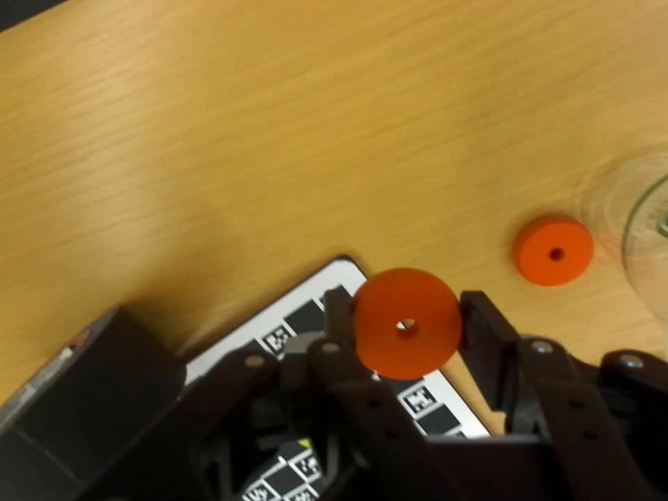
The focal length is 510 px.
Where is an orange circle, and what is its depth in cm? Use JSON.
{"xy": [388, 296], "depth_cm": 16.6}
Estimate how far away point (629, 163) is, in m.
0.243
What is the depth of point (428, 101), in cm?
23.8
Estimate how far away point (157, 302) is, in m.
0.290
